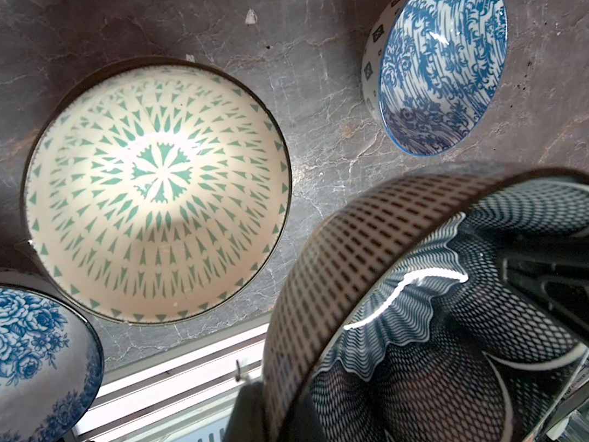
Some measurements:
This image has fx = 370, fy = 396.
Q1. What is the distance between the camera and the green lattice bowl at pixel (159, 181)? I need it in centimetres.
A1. approximately 20.9cm

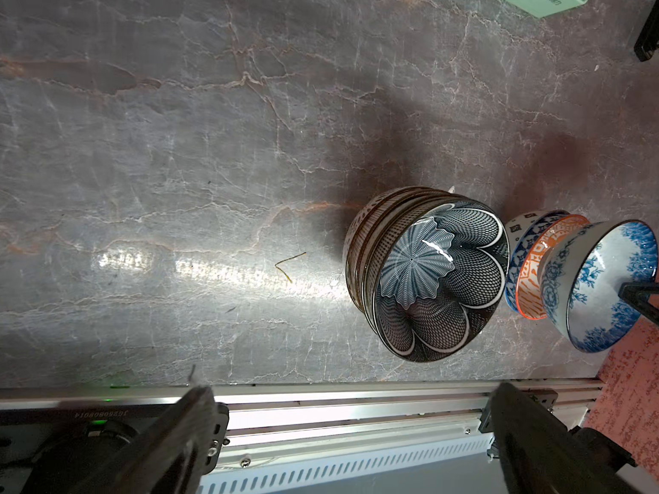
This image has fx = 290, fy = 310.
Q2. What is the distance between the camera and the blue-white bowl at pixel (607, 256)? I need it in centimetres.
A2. approximately 27.7cm

